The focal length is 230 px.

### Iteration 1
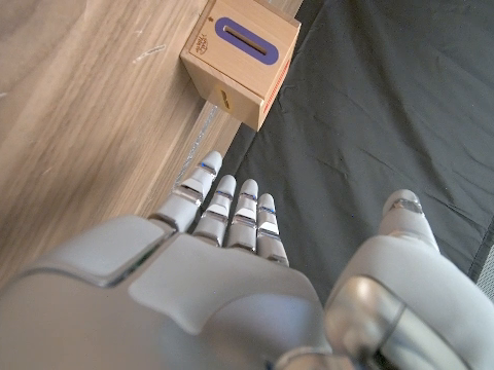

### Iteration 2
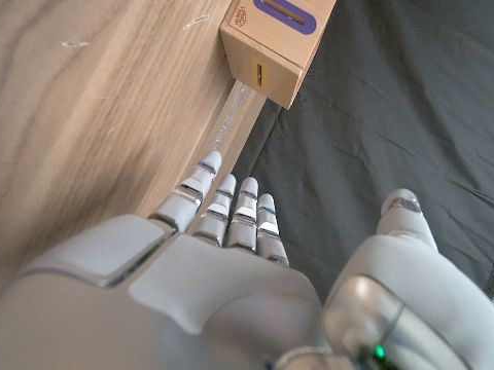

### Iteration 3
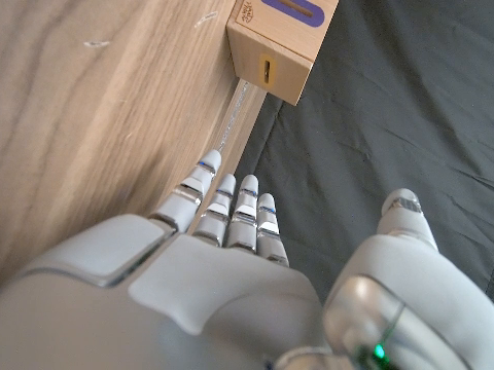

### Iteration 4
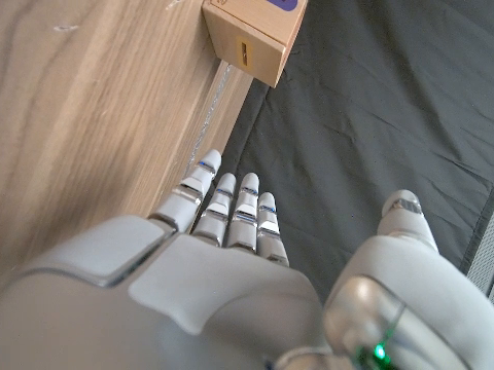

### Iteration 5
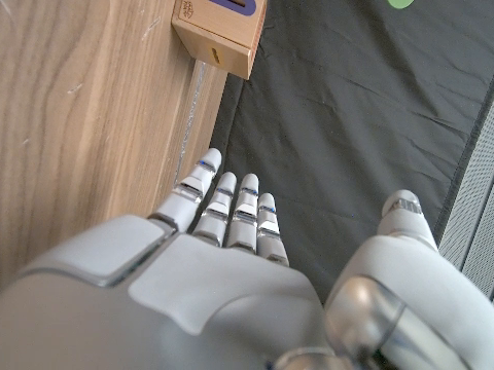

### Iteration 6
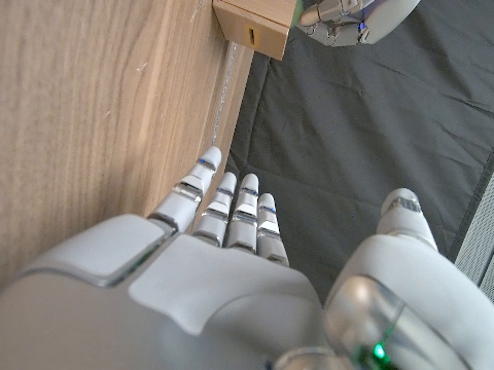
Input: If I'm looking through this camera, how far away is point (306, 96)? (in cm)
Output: 68.8 centimeters
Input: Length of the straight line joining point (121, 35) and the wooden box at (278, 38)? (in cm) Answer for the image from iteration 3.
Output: 15.2 centimeters
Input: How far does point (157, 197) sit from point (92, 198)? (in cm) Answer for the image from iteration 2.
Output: 9.7 centimeters
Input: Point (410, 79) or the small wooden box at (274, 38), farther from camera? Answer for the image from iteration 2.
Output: point (410, 79)
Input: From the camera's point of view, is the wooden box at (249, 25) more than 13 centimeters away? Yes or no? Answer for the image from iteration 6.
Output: yes
